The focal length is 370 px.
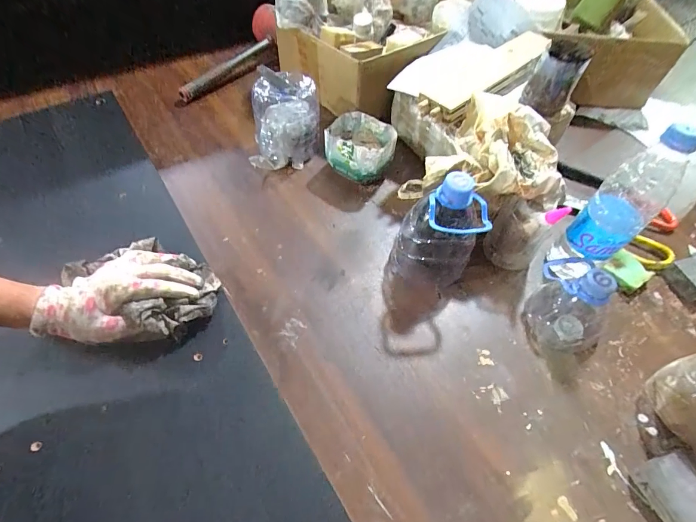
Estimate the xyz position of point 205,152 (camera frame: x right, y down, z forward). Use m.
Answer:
(-0.230, -0.176, 0.596)

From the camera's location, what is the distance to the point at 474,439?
370 millimetres

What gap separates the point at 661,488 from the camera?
0.33 meters

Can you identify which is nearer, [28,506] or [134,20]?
[28,506]

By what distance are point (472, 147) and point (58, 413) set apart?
55.0cm

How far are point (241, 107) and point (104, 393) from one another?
0.50 metres

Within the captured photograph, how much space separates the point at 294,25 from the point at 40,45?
486 millimetres

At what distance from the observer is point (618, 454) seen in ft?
1.19

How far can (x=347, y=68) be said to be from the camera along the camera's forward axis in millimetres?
557

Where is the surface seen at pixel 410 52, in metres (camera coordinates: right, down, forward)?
(0.094, -0.316, 0.557)

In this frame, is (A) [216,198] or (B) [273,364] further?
(A) [216,198]

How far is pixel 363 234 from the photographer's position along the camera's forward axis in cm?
51.9

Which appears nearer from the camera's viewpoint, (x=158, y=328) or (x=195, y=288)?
(x=158, y=328)

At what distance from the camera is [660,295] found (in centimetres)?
46.1

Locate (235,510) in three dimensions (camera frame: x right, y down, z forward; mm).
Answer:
(-103, 228, 336)

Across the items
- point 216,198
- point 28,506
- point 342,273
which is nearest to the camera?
point 28,506

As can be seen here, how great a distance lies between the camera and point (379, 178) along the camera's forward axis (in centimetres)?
55.8

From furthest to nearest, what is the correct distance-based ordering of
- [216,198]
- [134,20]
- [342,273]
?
[134,20] > [216,198] > [342,273]

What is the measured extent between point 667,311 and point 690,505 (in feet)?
0.72

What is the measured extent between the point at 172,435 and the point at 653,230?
65.5cm

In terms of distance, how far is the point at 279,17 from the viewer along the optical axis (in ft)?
2.00

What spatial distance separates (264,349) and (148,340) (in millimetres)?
128

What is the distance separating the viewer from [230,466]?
35.4cm
